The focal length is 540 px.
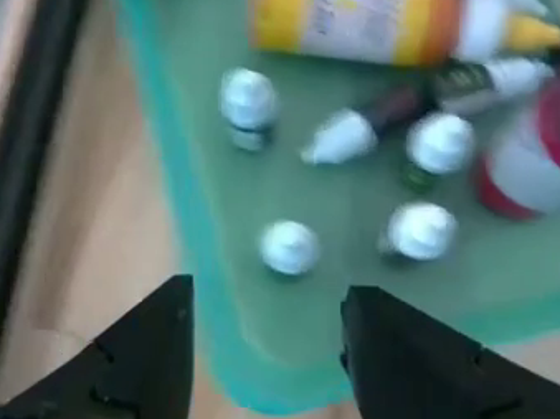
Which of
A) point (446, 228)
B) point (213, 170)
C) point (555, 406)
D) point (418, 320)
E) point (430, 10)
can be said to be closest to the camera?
point (555, 406)

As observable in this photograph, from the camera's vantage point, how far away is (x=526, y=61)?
0.725 ft

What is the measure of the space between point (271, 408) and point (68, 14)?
19.3 centimetres

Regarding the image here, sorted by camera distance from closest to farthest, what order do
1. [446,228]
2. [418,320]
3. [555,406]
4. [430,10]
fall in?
[555,406] < [418,320] < [446,228] < [430,10]

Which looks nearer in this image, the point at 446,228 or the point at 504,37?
the point at 446,228

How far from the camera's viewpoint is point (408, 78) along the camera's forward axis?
235mm

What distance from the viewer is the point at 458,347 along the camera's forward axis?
78 mm

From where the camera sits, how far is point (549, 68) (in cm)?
22.4

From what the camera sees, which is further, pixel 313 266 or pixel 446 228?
pixel 313 266

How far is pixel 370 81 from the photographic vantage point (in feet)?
0.778

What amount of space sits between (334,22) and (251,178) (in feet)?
0.232

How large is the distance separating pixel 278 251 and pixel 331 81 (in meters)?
0.094

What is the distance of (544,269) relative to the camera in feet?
0.714

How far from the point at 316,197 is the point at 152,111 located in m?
0.082

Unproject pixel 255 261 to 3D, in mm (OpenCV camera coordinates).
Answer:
(-11, 21, 219)

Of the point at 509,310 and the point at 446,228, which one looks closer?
the point at 446,228

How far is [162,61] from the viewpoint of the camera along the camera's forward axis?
24.1cm

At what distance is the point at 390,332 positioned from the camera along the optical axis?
0.086 m

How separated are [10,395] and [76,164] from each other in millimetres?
101

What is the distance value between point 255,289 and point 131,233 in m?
0.058

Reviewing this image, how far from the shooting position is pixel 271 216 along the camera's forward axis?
0.224m

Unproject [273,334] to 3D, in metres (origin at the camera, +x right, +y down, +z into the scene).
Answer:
(-0.003, 0.049, 0.213)

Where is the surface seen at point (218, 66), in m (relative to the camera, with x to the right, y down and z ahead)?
(-0.028, -0.065, 0.241)
